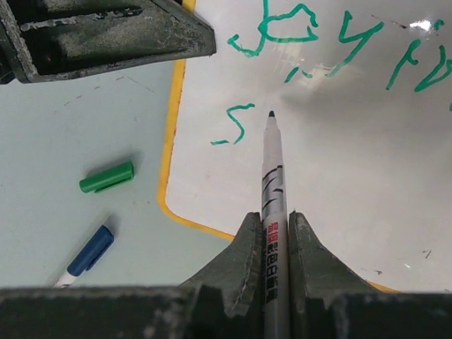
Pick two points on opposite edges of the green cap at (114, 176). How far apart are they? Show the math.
Physical span ≈ 4.1 cm
Edges: (81, 189), (133, 169)
Span in the image = √((133 − 81)² + (189 − 169)²) = 56 px
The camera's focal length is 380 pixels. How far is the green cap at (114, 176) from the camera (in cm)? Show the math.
Distance = focal length × physical span ÷ span in the image = 380 × 4.1 ÷ 56 = 27.8 cm
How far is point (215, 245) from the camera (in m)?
0.302
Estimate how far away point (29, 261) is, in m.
0.290
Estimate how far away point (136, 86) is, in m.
0.305
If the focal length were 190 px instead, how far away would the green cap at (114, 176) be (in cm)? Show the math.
Distance = focal length × physical span ÷ span in the image = 190 × 4.1 ÷ 56 = 13.9 cm
